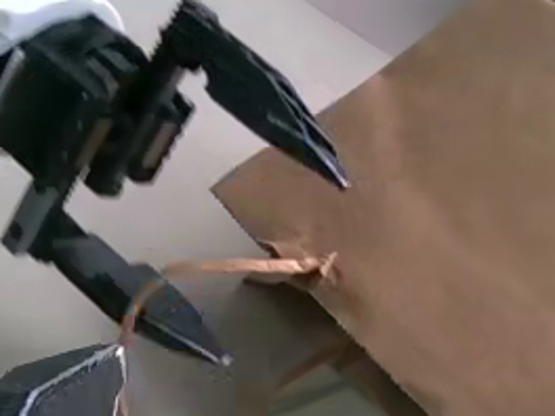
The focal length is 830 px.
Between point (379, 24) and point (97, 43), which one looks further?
point (379, 24)

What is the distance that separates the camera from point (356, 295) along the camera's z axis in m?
0.29

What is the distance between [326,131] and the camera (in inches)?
13.21

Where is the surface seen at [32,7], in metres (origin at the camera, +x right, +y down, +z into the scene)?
(-0.077, -0.063, 0.272)

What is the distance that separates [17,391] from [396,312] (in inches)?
8.30

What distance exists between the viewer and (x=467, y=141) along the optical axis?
1.007 ft

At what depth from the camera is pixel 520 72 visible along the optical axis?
31.7 cm

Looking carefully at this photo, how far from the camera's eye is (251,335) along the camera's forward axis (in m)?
0.32

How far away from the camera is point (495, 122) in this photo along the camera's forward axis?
0.31 meters

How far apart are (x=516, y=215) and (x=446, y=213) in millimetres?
25

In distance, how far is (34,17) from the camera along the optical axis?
0.886ft

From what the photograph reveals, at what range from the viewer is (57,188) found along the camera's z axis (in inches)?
10.37

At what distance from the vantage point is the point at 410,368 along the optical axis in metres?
0.27

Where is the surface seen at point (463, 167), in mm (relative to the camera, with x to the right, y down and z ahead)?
(68, -15, 301)

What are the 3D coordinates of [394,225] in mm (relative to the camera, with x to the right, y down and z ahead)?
(42, 7, 298)

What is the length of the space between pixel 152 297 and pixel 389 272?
8.2 cm

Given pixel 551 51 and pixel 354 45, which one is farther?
pixel 354 45

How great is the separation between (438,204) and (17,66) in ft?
0.48

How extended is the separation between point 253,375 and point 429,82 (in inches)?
5.28
